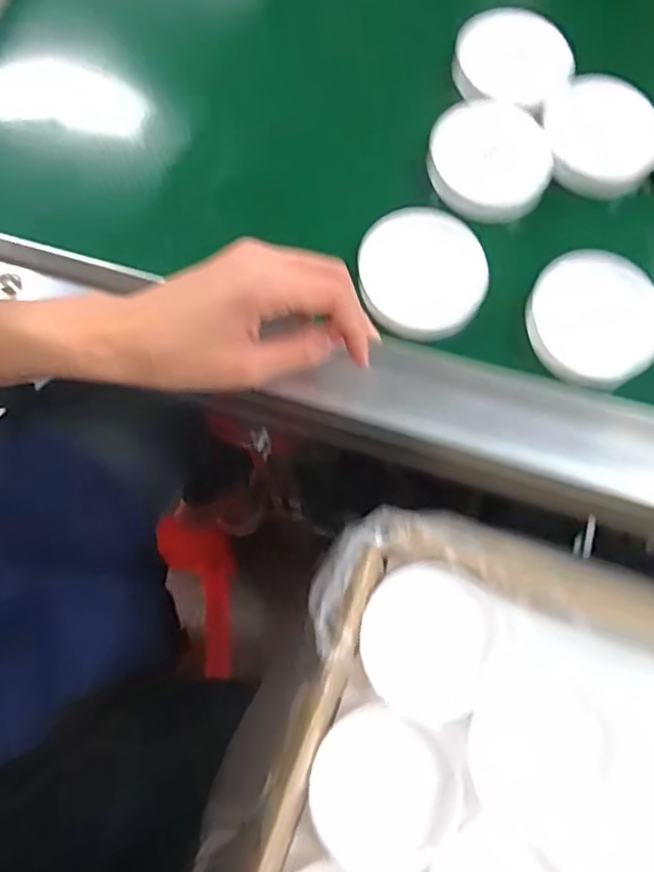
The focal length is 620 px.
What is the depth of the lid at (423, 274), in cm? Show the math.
Endpoints: (423, 207), (423, 341)
True span ≈ 8.4 cm
Span in the image = 341 - 207 = 134 px
Distance = focal length × true span / span in the image = 620 × 8.4 / 134 = 38.9 cm
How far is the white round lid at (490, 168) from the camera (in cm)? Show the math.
Endpoints: (426, 162), (552, 162)
True span ≈ 8.6 cm
Span in the image = 552 - 426 = 126 px
Distance = focal length × true span / span in the image = 620 × 8.6 / 126 = 42.3 cm
